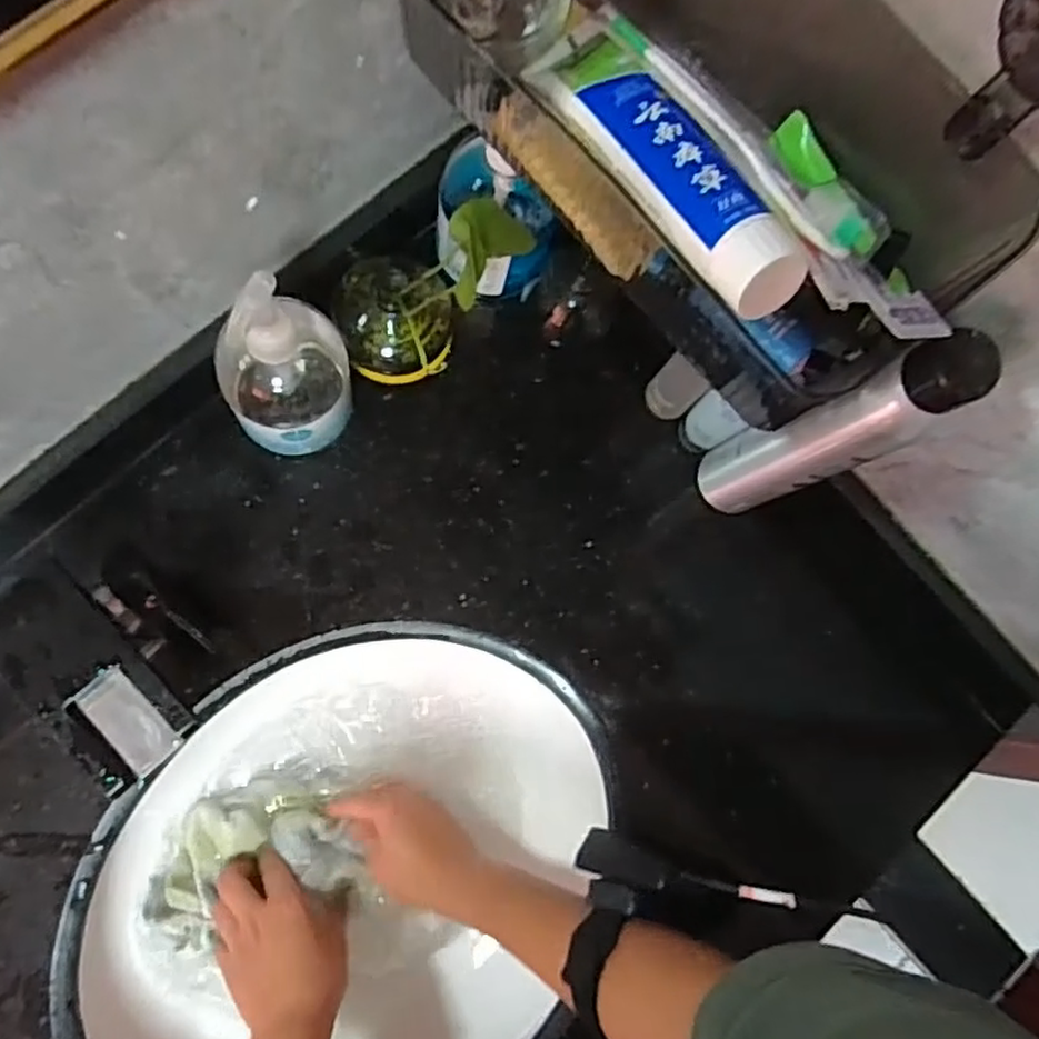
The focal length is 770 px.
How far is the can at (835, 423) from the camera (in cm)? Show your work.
Opposite edges: (701, 499), (998, 352)
Physical size ≈ 20.1 cm
Size in pixels = sqrt((998 - 701)^2 + (499 - 352)^2) = 331 px
Depth = focal length * physical size / size in pixels = 770 * 20.1 / 331 = 46.8 cm
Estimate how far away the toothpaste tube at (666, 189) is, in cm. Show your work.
Opposite edges: (558, 41), (790, 301)
Physical size ≈ 16.1 cm
Size in pixels = sqrt((790 - 558)^2 + (301 - 41)^2) = 348 px
Depth = focal length * physical size / size in pixels = 770 * 16.1 / 348 = 35.6 cm
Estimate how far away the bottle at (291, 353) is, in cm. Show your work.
Opposite edges: (272, 273), (272, 453)
Physical size ≈ 11.3 cm
Size in pixels = 453 - 273 = 180 px
Depth = focal length * physical size / size in pixels = 770 * 11.3 / 180 = 48.3 cm
